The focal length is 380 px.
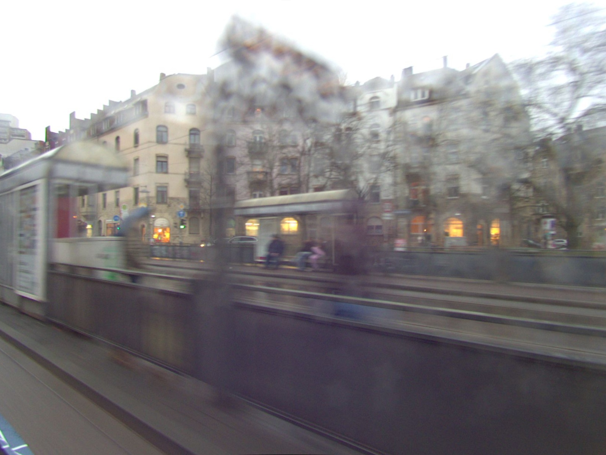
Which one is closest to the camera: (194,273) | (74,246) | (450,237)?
(74,246)

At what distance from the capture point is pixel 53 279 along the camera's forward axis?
5437 millimetres

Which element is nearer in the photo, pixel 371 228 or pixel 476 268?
pixel 371 228

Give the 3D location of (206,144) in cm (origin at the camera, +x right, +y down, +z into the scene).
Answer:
(-77, -65, 301)

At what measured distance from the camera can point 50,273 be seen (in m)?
5.62

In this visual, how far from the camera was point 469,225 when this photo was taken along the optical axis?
3901 centimetres

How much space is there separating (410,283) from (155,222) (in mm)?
37961

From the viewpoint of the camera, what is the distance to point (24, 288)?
6.21 meters

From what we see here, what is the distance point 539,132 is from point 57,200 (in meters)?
22.9

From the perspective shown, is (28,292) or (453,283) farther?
(453,283)

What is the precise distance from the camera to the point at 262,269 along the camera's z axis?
14882 millimetres

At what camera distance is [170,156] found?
43.6 meters

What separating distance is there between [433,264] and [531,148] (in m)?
11.7

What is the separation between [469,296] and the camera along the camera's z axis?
30.4 feet

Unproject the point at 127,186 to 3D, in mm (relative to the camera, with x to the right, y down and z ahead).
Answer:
(-3191, -730, 6767)

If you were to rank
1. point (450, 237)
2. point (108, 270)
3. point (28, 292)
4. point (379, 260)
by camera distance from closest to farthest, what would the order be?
1. point (379, 260)
2. point (108, 270)
3. point (28, 292)
4. point (450, 237)

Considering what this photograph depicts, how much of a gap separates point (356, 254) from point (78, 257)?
13.9 feet

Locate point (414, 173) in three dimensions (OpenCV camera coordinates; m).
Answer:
(8.51, -4.03, 29.12)

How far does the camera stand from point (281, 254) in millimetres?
14864

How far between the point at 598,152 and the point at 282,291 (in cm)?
1511

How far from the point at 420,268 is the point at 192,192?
37.1 meters

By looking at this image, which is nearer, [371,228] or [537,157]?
[371,228]

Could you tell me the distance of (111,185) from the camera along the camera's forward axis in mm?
7289
